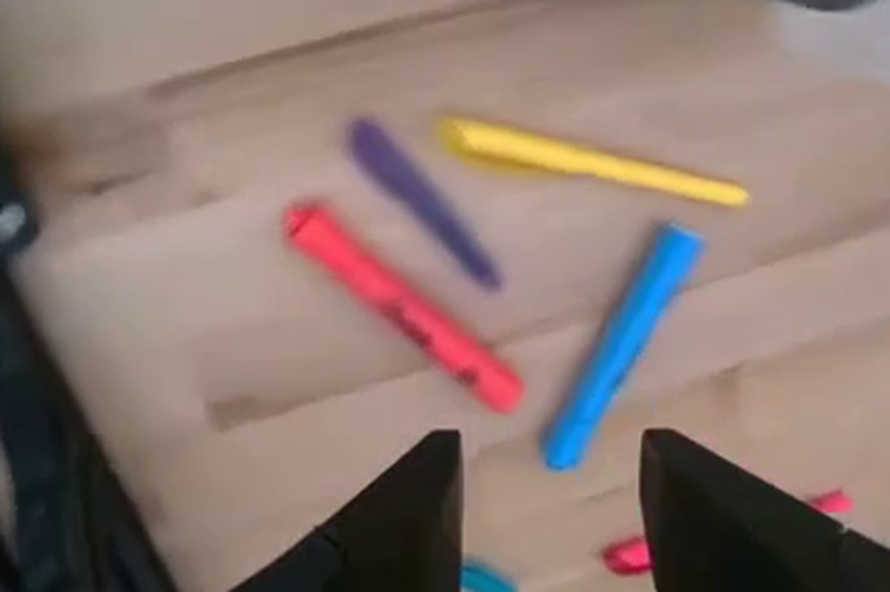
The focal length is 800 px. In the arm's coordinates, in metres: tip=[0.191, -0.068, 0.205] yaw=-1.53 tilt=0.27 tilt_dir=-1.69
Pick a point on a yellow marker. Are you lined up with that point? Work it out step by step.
Yellow marker: at (491, 141)
Going straight down, the gripper lands at: (360, 173)
Offset right in the image ≈ 0.049 m
Offset up in the image ≈ 0.010 m
Image right, in the arm's axes = (cos(yaw), sin(yaw)) = (cos(-1.53), sin(-1.53)) = (0.041, -0.999)
Image up, in the arm's axes = (-sin(yaw), cos(yaw)) = (0.999, 0.041)
Move = offset right × image right + offset up × image up = 0.049 × (0.041, -0.999) + 0.010 × (0.999, 0.041) = (0.012, -0.049) m
New position = tip + move = (0.191, -0.068) + (0.012, -0.049) = (0.203, -0.117) m
Length of the move = √(0.012² + (-0.049)²) = 0.050 m
Lined up (within 0.02 m)? 0.050 ≥ 0.02, so no
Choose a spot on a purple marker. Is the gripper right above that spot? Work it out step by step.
Purple marker: at (383, 161)
Going straight down, the gripper lands at: (360, 173)
Offset right in the image ≈ 0.009 m
Offset up in the image ≈ 0.004 m
Image right, in the arm's axes = (cos(yaw), sin(yaw)) = (cos(-1.53), sin(-1.53)) = (0.041, -0.999)
Image up, in the arm's axes = (-sin(yaw), cos(yaw)) = (0.999, 0.041)
Move = offset right × image right + offset up × image up = 0.009 × (0.041, -0.999) + 0.004 × (0.999, 0.041) = (0.004, -0.009) m
New position = tip + move = (0.191, -0.068) + (0.004, -0.009) = (0.195, -0.077) m
Length of the move = √(0.004² + (-0.009)²) = 0.010 m
Lined up (within 0.02 m)? 0.010 < 0.02, so yes
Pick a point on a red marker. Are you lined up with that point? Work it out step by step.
Red marker: at (316, 230)
Going straight down, the gripper lands at: (360, 173)
Offset right in the image ≈ -0.019 m
Offset up in the image ≈ -0.019 m
Image right, in the arm's axes = (cos(yaw), sin(yaw)) = (cos(-1.53), sin(-1.53)) = (0.041, -0.999)
Image up, in the arm's axes = (-sin(yaw), cos(yaw)) = (0.999, 0.041)
Move = offset right × image right + offset up × image up = -0.019 × (0.041, -0.999) + (-0.019) × (0.999, 0.041) = (-0.020, 0.018) m
New position = tip + move = (0.191, -0.068) + (-0.020, 0.018) = (0.171, -0.050) m
Length of the move = √((-0.020)² + 0.018²) = 0.027 m
Lined up (within 0.02 m)? 0.027 ≥ 0.02, so no
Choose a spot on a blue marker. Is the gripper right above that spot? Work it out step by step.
Blue marker: at (679, 247)
Going straight down, the gripper lands at: (360, 173)
Offset right in the image ≈ 0.127 m
Offset up in the image ≈ -0.035 m
Image right, in the arm's axes = (cos(yaw), sin(yaw)) = (cos(-1.53), sin(-1.53)) = (0.041, -0.999)
Image up, in the arm's axes = (-sin(yaw), cos(yaw)) = (0.999, 0.041)
Move = offset right × image right + offset up × image up = 0.127 × (0.041, -0.999) + (-0.035) × (0.999, 0.041) = (-0.030, -0.128) m
New position = tip + move = (0.191, -0.068) + (-0.030, -0.128) = (0.161, -0.196) m
Length of the move = √((-0.030)² + (-0.128)²) = 0.131 m
Lined up (within 0.02 m)? 0.131 ≥ 0.02, so no
